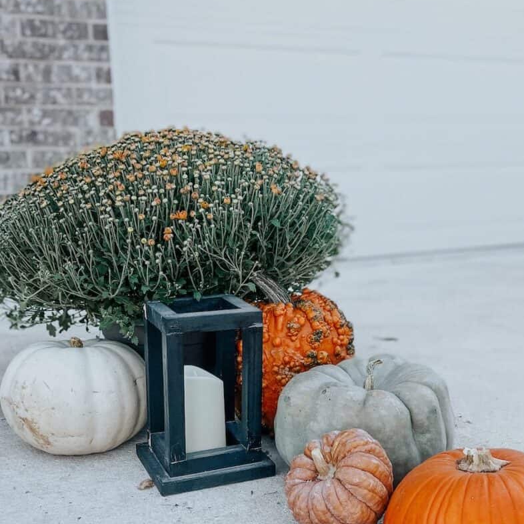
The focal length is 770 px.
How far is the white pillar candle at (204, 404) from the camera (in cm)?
206.2
